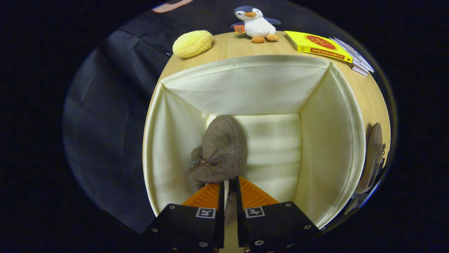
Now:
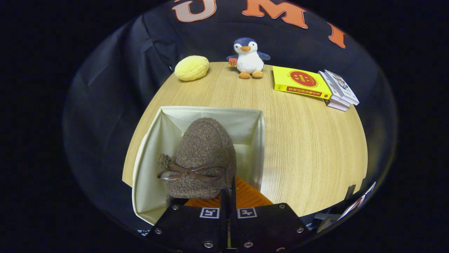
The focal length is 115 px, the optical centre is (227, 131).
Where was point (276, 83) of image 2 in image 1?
[298, 44]
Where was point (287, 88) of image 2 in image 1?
[311, 49]
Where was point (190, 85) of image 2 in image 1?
[196, 59]
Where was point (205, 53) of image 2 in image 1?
[201, 29]
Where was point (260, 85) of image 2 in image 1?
[279, 47]
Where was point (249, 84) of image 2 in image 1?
[267, 47]
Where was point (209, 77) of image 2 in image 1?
[216, 48]
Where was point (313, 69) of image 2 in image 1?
[322, 35]
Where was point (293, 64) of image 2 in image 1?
[302, 31]
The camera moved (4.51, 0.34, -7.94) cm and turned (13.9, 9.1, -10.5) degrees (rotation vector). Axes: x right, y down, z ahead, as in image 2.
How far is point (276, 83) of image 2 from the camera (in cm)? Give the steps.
In image 1: (298, 44)
Lens distortion: too large to triangulate
Depth by eye ≈ 38.7 cm
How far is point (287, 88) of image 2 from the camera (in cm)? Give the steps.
In image 1: (311, 49)
Lens distortion: too large to triangulate
Depth by eye ≈ 38.5 cm
